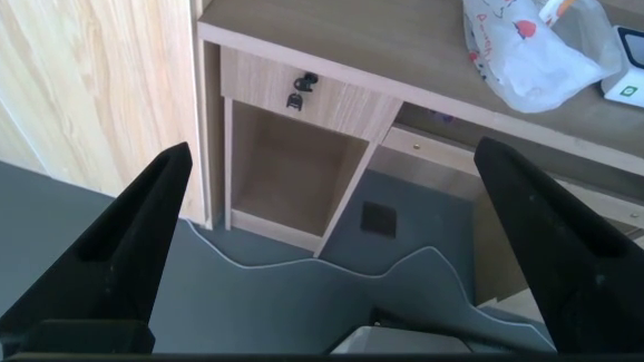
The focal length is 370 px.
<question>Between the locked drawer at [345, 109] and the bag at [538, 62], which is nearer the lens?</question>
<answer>the bag</answer>
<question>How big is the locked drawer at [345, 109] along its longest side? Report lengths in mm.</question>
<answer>~286 millimeters</answer>
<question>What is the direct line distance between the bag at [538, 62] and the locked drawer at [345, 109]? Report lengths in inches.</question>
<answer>~10.6 inches</answer>
